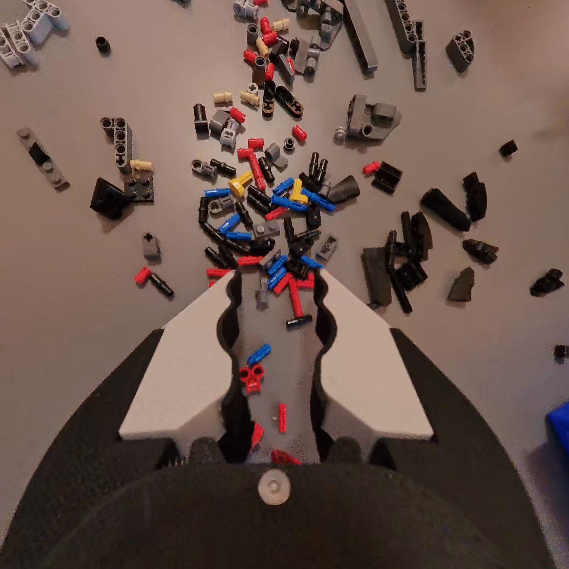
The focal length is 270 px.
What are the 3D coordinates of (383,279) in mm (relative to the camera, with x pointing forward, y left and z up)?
(175, -62, 3)

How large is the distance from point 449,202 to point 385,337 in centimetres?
13.6

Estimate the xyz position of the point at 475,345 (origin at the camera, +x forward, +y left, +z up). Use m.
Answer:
(0.184, -0.127, -0.041)

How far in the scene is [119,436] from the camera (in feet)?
0.192

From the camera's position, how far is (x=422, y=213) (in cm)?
18.4

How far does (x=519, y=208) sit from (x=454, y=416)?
20.6 cm

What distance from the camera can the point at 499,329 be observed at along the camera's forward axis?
0.188 m

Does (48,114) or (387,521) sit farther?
(48,114)

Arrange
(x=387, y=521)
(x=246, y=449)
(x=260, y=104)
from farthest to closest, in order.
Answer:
(x=260, y=104)
(x=246, y=449)
(x=387, y=521)

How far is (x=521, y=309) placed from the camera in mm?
192

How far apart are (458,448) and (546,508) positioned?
0.205m

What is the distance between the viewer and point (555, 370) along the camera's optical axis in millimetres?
188

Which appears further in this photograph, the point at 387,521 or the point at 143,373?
the point at 143,373

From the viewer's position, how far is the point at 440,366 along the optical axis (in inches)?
7.04

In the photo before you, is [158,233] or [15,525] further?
[158,233]

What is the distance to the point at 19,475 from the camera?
0.138m

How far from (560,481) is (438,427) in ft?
0.680

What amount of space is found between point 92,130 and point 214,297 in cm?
14.9

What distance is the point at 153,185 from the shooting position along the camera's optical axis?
0.560 feet

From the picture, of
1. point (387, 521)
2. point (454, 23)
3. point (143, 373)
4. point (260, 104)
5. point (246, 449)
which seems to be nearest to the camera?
point (387, 521)

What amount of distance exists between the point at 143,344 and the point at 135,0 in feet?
0.770

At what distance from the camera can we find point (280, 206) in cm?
17.6

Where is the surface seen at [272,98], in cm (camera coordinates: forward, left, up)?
(18.6, 0.8, 12.1)
